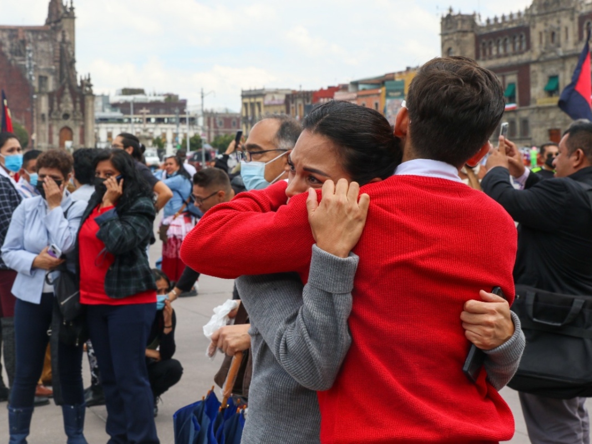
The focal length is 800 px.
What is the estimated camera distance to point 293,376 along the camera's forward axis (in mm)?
1863

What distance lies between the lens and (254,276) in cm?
197

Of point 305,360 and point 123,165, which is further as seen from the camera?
point 123,165

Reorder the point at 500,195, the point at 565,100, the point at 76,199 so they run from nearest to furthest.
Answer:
the point at 500,195 < the point at 76,199 < the point at 565,100

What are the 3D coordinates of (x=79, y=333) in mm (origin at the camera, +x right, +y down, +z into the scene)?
(-1272, 654, 4687)

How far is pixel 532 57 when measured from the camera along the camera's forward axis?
75.0 meters

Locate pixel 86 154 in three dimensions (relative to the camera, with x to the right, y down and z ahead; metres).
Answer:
(-1.33, -0.43, 5.05)

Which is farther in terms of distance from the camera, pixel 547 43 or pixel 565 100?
pixel 547 43

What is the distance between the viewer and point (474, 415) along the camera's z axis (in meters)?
1.81

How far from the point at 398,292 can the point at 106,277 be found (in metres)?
3.10

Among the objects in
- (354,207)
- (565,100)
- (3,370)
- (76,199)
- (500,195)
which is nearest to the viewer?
(354,207)

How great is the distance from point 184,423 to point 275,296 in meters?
1.13

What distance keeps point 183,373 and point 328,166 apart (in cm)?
549

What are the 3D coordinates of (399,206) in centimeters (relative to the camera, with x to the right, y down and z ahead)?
(23, -4, 178)

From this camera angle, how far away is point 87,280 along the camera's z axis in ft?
15.1

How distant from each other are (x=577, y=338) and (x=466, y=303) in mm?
2074

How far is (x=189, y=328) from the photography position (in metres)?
8.81

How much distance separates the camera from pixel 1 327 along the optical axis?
6.33 metres

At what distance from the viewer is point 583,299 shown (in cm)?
366

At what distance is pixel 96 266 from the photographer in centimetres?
462

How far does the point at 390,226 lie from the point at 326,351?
31cm

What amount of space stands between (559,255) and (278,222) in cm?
255
